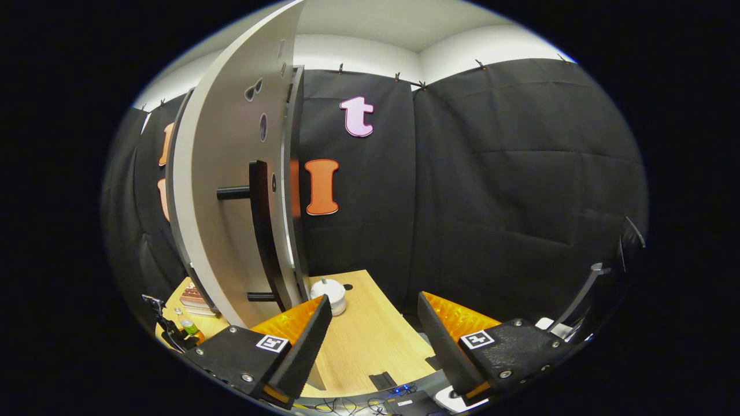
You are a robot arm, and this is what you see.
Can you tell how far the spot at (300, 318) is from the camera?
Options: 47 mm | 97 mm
97 mm

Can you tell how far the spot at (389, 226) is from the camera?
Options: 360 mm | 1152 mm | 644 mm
1152 mm

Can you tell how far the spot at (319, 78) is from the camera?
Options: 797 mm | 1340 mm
797 mm

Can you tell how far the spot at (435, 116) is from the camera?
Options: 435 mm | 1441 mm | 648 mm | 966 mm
966 mm

